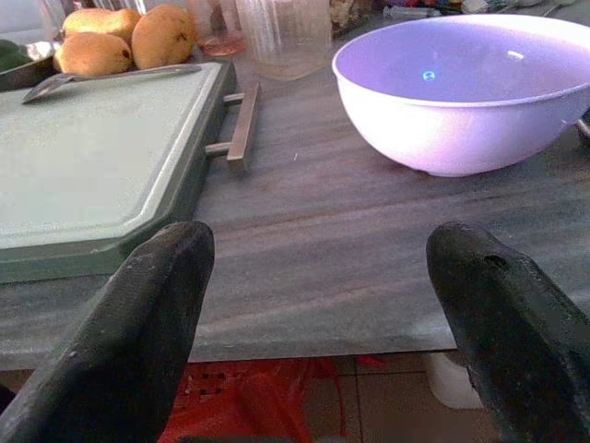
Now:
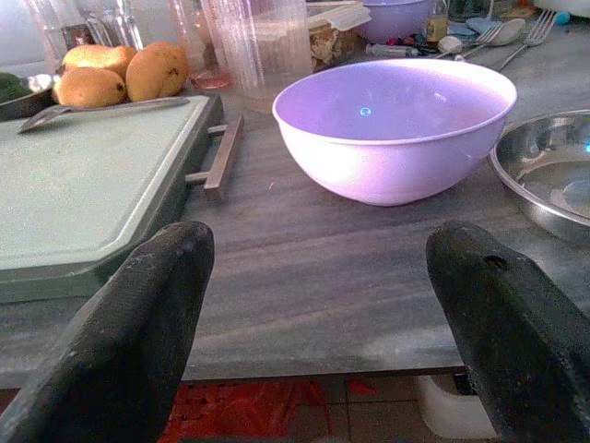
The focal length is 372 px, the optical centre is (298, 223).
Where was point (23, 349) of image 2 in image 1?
[49, 329]
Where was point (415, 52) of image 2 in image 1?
[437, 13]
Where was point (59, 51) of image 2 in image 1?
[57, 16]
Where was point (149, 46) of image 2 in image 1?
[155, 9]
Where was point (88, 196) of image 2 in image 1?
[104, 168]
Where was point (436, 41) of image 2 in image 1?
[459, 3]
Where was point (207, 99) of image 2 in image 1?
[220, 65]
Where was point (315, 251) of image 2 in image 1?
[351, 225]
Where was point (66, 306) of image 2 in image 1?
[91, 285]
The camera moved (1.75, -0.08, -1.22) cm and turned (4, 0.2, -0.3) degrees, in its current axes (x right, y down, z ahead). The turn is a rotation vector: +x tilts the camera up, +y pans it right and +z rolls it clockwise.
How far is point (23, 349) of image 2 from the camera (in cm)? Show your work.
Match in image 1: (49, 329)
Lens distortion: small
Corrected for the turn = (49, 329) rotated by (-4, -0.2, 0.3) degrees = (41, 357)
Parallax in x = 41 − 23 = 18 px
Pixels from centre = 41 − 298 = -257 px
Depth = (focal length × move right − pixels from centre × move ahead) ÷ parallax = (372 × 1.75 − (-257) × (-1.22)) ÷ 18 = (651 − 313.54) ÷ 18 = 337.46 ÷ 18 = 18.7 cm
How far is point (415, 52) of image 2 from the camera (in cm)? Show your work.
Match in image 1: (437, 13)
Lens distortion: small
Corrected for the turn = (437, 13) rotated by (-4, -0.2, 0.3) degrees = (432, 47)
Parallax in x = 432 − 415 = 17 px
Pixels from centre = 432 − 298 = 134 px
Depth = (focal length × move right − pixels from centre × move ahead) ÷ parallax = (372 × 1.75 − 134 × (-1.22)) ÷ 17 = (651 − (-163.48)) ÷ 17 = 814.48 ÷ 17 = 47.9 cm
